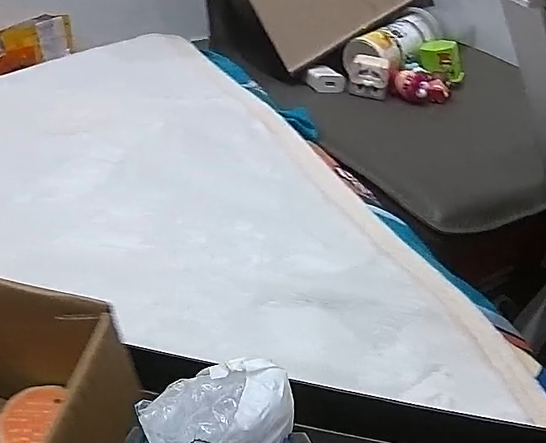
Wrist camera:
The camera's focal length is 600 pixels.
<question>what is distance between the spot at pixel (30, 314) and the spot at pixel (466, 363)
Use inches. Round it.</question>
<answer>Just about 10 in.</answer>
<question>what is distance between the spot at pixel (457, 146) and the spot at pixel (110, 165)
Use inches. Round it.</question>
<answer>Just about 14 in.</answer>
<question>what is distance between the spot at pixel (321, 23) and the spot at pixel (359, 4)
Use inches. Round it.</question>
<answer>Just about 3 in.</answer>
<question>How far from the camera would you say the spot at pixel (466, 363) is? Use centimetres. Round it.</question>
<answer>Roughly 34 cm.</answer>
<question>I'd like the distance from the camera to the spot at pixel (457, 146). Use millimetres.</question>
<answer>Estimated at 621 mm.</answer>
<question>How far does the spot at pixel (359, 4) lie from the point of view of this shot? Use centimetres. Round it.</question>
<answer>Around 77 cm.</answer>
